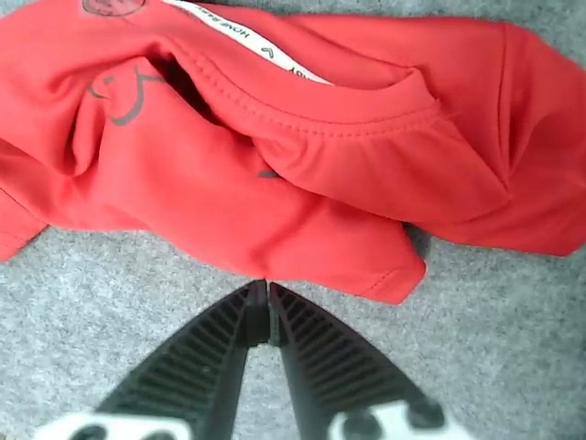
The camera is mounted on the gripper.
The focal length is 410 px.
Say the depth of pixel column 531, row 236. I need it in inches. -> 7.0
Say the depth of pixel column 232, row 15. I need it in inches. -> 6.2
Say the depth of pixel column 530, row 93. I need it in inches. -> 6.2
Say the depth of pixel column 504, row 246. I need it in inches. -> 7.2
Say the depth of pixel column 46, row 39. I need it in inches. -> 5.6
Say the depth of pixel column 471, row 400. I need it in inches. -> 8.3
